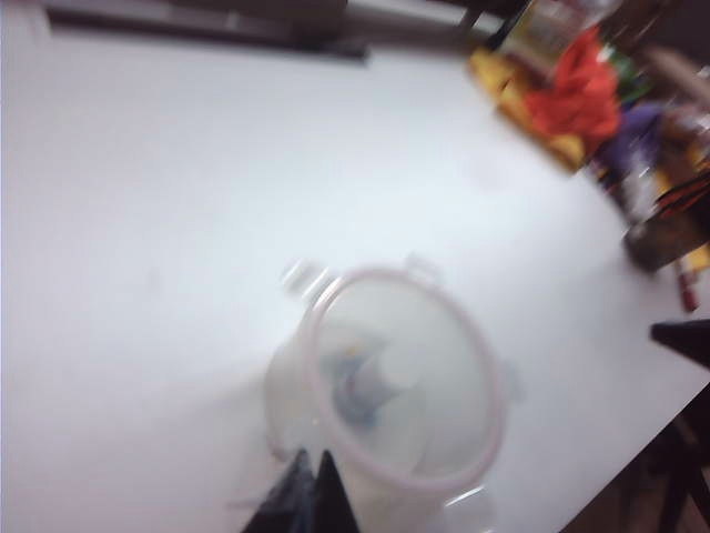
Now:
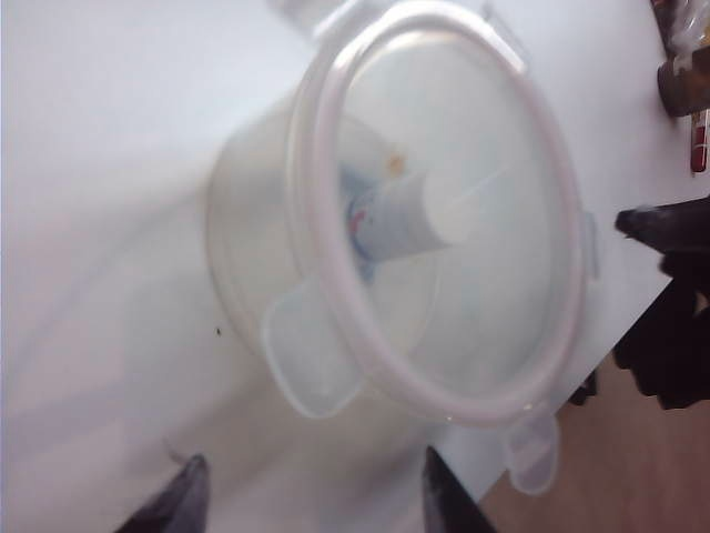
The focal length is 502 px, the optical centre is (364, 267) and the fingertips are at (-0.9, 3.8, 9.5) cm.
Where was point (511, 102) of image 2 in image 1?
[432, 303]
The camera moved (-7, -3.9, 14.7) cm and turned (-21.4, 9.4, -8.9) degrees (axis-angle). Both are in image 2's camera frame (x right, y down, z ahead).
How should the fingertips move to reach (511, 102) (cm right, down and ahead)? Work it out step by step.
Same point in image 1: (432, 303)
Lens distortion: small
Without the rotation = (432, 303) rotated by (21.4, -9.4, 8.9) degrees = (358, 116)
Disparity in x = 358 − 511 = -153 px
Pixels from centre = 358 − 364 = -6 px
Depth = (focal length × move right − pixels from centre × move ahead) / disparity = (502 × (-7) − (-6) × 14.7) / (-153) = (-3514 − (-88.2)) / (-153) = -3425.8 / (-153) = 22.4 cm
Right of the camera = (x − centre x) × depth / focal length = (511 − 364) × 22.4 / 502 = 6.6 cm
Down from the camera = (y − centre y) × depth / focal length = (102 − 267) × 22.4 / 502 = -7.4 cm
From the fingertips = (right, down, depth) − fingertips = (6.6, -7.4, 22.4) − (-0.9, 3.8, 9.5) = (7.5, -11.2, 12.9) cm
Between the fingers? no
